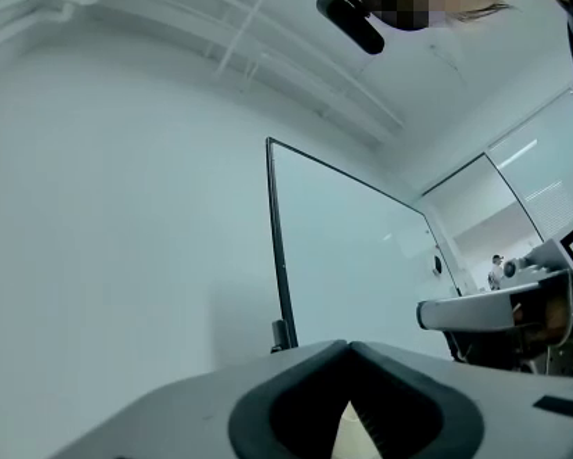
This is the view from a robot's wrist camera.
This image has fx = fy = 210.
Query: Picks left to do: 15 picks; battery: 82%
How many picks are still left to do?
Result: There are 15 picks left to do.
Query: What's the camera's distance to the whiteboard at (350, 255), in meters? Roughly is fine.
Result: 0.55 m.
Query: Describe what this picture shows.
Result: A tilted view of a bright white room with a large dark-framed board, pipes along the ceiling, white equipment on the right and black gripper fingers at the bottom.
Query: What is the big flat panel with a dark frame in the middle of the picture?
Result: It looks like a whiteboard.
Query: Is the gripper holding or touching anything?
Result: I can't tell for sure, as only a bit of something pale shows between the black fingers.
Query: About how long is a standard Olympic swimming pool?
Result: About 50 metres
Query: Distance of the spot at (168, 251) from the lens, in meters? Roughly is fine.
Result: 0.75 m.
